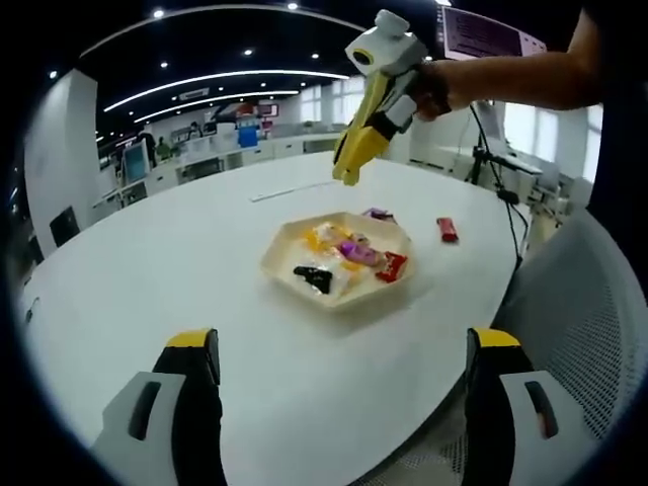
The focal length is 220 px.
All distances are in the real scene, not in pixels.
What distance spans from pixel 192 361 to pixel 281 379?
0.408 ft

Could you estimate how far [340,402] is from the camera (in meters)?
0.146

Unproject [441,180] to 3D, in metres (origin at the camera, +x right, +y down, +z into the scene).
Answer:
(0.417, -0.245, 0.753)

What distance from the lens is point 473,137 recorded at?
10.229 ft

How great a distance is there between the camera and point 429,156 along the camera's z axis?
408.5 centimetres

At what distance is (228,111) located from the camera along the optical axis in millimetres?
4997

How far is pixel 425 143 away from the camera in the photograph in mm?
4038

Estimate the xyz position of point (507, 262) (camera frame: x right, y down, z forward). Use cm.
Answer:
(31.5, 3.7, 30.1)

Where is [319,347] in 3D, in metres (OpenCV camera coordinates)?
(-0.017, 0.106, 0.197)

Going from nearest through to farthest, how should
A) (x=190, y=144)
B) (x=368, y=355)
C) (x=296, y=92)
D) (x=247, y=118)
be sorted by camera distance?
(x=368, y=355), (x=190, y=144), (x=247, y=118), (x=296, y=92)

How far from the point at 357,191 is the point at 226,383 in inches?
21.76

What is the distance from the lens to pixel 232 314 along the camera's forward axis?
0.751 feet

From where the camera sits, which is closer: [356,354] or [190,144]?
[356,354]

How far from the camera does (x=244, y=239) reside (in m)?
0.380

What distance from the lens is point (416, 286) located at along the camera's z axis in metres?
0.271

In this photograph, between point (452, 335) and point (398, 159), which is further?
point (398, 159)

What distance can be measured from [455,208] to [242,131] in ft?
8.154

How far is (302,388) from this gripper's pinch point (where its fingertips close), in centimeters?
9.1

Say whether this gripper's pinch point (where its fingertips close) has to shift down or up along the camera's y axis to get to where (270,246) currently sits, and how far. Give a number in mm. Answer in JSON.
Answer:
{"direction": "up", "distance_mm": 45}

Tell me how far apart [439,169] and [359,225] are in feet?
14.693

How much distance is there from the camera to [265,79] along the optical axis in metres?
4.674

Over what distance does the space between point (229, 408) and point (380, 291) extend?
0.676 ft

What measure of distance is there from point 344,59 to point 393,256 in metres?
5.820

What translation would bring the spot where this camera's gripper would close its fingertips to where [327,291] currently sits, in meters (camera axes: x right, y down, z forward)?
(-0.008, 0.007, 0.127)

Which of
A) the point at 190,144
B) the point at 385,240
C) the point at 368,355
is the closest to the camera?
the point at 368,355

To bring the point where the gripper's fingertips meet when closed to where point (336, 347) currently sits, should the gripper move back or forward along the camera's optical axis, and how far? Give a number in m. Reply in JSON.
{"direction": "forward", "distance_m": 0.073}

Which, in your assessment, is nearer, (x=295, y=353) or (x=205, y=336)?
(x=205, y=336)
